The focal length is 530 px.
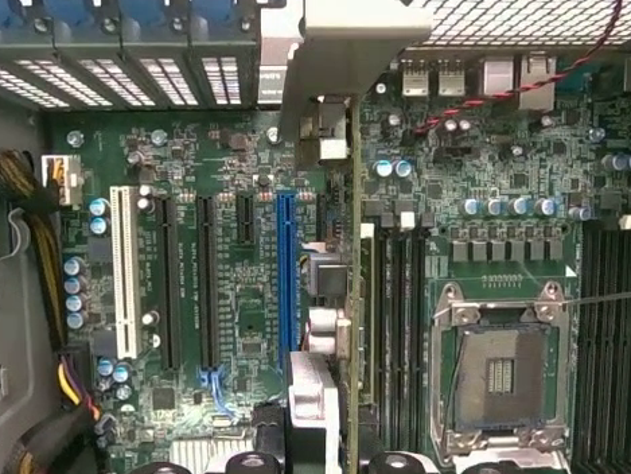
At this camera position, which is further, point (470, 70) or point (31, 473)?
point (470, 70)

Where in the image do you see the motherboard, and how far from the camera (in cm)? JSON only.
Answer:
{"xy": [229, 295], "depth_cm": 27.3}

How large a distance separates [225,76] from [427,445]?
216 mm

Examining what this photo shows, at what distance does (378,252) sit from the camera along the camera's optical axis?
0.276 meters

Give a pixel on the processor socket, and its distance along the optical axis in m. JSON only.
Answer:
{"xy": [507, 369], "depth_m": 0.292}

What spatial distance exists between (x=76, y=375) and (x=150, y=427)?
0.056 meters

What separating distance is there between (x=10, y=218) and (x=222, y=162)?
10.3cm

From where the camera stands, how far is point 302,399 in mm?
127

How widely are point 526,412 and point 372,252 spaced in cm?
13.2

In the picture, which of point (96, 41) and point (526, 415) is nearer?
point (96, 41)

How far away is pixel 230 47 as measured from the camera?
6.51 inches

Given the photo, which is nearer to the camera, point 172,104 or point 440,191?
point 172,104

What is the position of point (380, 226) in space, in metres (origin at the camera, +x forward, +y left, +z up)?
(0.266, -0.032, 0.005)

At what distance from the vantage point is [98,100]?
0.772 ft

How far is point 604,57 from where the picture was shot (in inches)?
10.37

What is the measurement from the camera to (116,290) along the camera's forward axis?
25.4 centimetres

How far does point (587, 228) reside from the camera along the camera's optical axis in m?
0.288

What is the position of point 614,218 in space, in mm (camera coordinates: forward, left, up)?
(273, -149, 9)

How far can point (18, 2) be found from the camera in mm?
148
